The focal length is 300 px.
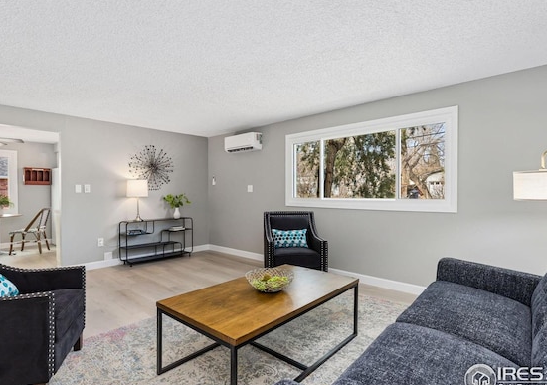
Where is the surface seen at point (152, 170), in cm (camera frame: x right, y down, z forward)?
(-214, -38, 526)

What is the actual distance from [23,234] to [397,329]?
266 inches

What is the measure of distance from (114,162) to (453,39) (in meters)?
4.67

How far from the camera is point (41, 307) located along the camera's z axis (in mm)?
1476

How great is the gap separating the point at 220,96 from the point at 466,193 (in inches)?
113

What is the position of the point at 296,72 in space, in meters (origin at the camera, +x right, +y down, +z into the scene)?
(0.22, -1.12, 2.84)

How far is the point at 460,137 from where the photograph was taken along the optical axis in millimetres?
3144

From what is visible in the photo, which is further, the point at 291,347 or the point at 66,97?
the point at 66,97

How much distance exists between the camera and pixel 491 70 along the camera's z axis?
9.26 ft

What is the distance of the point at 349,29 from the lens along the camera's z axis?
6.94 feet

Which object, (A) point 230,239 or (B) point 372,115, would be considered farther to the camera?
(A) point 230,239

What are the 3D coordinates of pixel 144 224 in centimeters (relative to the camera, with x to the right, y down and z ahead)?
(-227, 56, 522)

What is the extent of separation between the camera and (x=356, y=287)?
2441 millimetres

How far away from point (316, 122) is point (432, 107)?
4.99 feet

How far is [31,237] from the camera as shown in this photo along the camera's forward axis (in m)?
6.40

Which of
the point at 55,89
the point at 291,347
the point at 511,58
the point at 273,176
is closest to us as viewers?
the point at 291,347

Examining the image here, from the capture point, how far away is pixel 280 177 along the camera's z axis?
4.78 meters

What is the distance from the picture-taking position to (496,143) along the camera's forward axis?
116 inches

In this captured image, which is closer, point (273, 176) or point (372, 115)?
point (372, 115)

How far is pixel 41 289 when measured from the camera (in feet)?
6.66

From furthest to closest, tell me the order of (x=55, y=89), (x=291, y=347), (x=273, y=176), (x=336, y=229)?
1. (x=273, y=176)
2. (x=336, y=229)
3. (x=55, y=89)
4. (x=291, y=347)

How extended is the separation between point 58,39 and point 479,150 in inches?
149

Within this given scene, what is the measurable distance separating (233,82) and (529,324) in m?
2.96
